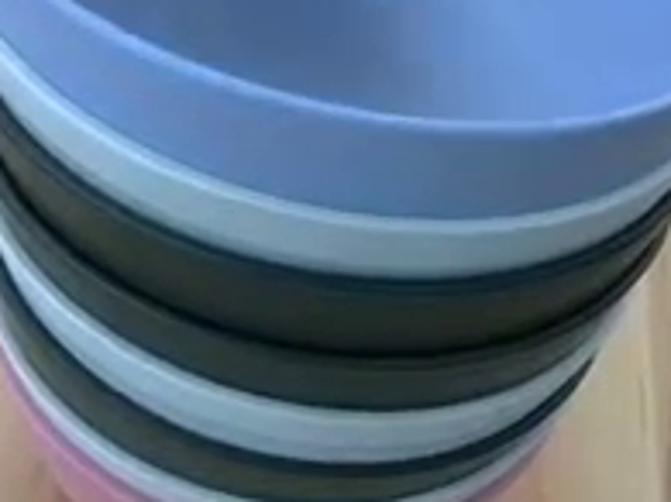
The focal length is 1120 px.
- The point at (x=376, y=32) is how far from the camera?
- 11.0 in
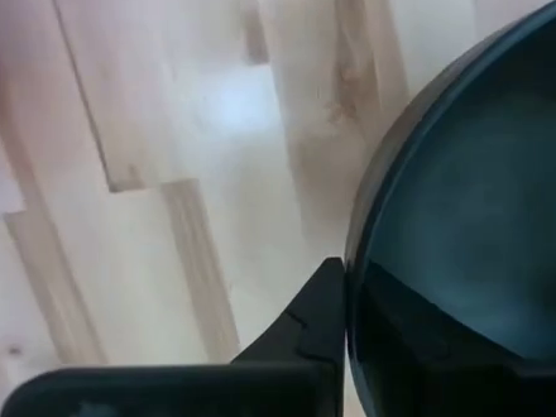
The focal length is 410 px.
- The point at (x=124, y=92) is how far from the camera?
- 7.5 in
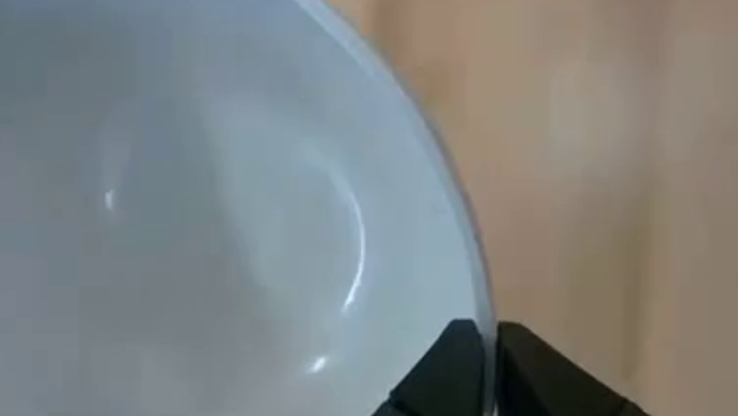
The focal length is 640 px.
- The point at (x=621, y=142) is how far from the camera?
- 10.5 in
